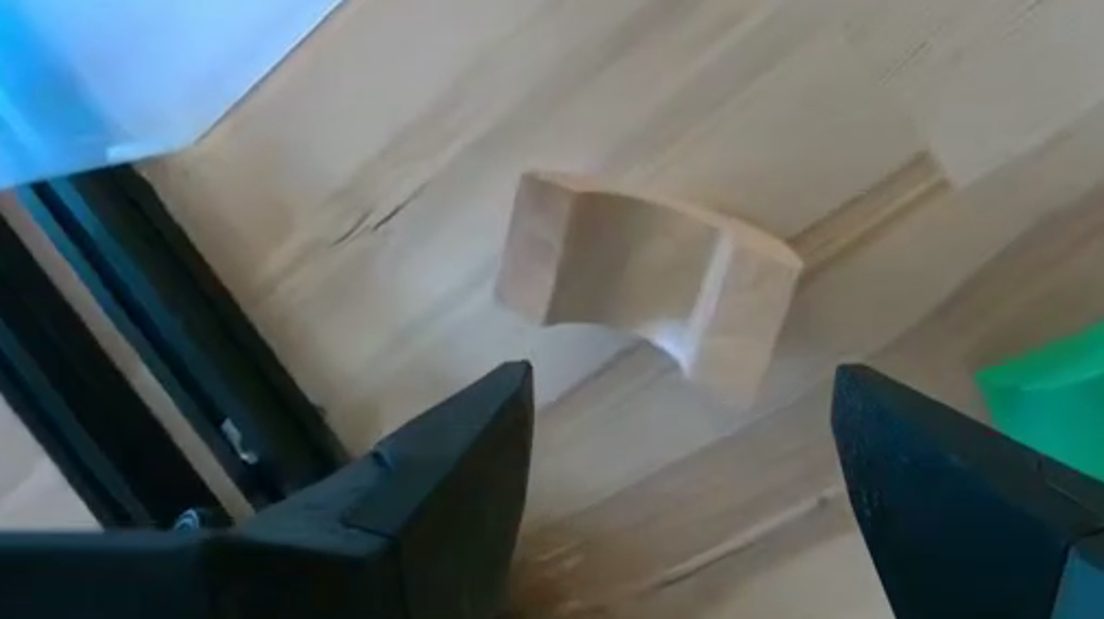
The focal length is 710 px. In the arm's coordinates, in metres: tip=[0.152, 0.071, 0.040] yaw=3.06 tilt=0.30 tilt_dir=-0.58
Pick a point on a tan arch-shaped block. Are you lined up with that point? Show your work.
Tan arch-shaped block: pixel (638, 262)
Where the gripper would land: (732, 325)
Gap right in the picture ≈ -0.021 m
Gap up in the picture ≈ 0.012 m
Picture right, in the arm's axes = (cos(yaw), sin(yaw)) = (cos(3.06), sin(3.06)) = (-0.997, 0.082)
Picture up, in the arm's axes = (-sin(yaw), cos(yaw)) = (-0.082, -0.997)
Move = gap right × picture right + gap up × picture up = -0.021 × (-0.997, 0.082) + 0.012 × (-0.082, -0.997) = (0.020, -0.014) m
New position = tip + move = (0.152, 0.071) + (0.020, -0.014) = (0.172, 0.057) m
Distance to move = √(0.020² + (-0.014)²) = 0.024 m
Lined up (within 0.02 m)? 0.024 ≥ 0.02, so no
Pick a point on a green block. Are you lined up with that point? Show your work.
Green block: pixel (1102, 399)
Where the gripper would land: (732, 325)
Gap right in the picture ≈ 0.071 m
Gap up in the picture ≈ -0.010 m
Picture right, in the arm's axes = (cos(yaw), sin(yaw)) = (cos(3.06), sin(3.06)) = (-0.997, 0.082)
Picture up, in the arm's axes = (-sin(yaw), cos(yaw)) = (-0.082, -0.997)
Move = gap right × picture right + gap up × picture up = 0.071 × (-0.997, 0.082) + (-0.010) × (-0.082, -0.997) = (-0.070, 0.016) m
New position = tip + move = (0.152, 0.071) + (-0.070, 0.016) = (0.082, 0.087) m
Distance to move = √((-0.070)² + 0.016²) = 0.072 m
Lined up (within 0.02 m)? 0.072 ≥ 0.02, so no
